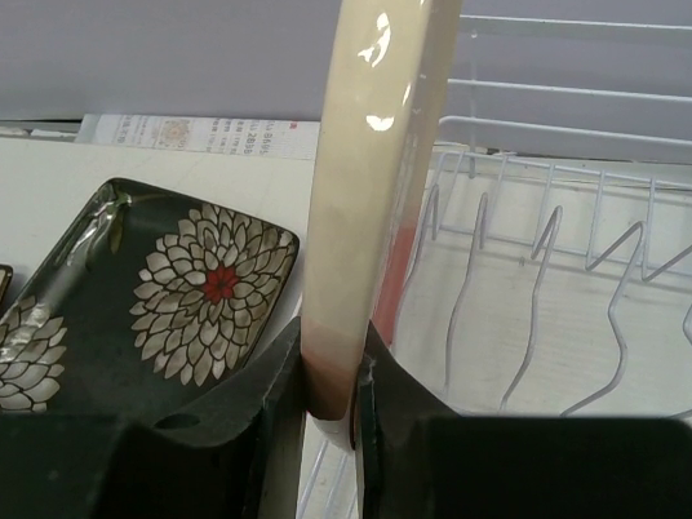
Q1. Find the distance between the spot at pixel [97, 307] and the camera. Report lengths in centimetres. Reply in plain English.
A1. Measured from the camera, the spot at pixel [97, 307] is 37.2 centimetres away.

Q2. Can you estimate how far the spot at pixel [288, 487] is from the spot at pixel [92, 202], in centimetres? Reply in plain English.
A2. The actual distance between the spot at pixel [92, 202] and the spot at pixel [288, 487] is close to 36.8 centimetres.

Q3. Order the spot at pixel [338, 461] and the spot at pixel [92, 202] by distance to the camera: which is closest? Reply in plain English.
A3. Between the spot at pixel [338, 461] and the spot at pixel [92, 202], the one more in the foreground is the spot at pixel [338, 461].

